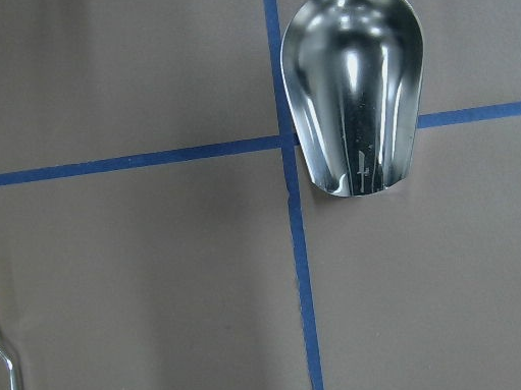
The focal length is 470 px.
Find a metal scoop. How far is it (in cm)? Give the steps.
Position in the image: (351, 55)
Opposite edges: (282, 71), (421, 71)
Size in pixels = 421 − 282 = 139 px
True size ≈ 9.4 cm
Depth = focal length × true size ÷ size in pixels = 470 × 9.4 ÷ 139 = 31.8 cm
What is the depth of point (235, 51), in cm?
37.3
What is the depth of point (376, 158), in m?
0.33
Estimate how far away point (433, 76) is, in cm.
35.5
